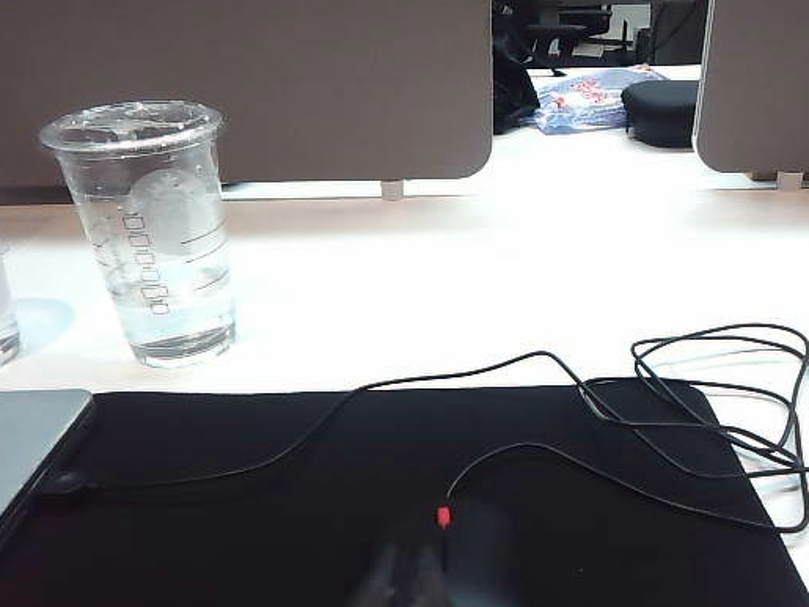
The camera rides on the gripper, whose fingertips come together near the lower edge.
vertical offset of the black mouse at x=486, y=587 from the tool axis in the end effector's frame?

Shift 6 in down.

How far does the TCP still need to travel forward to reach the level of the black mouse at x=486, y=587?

Around 5 in to go.

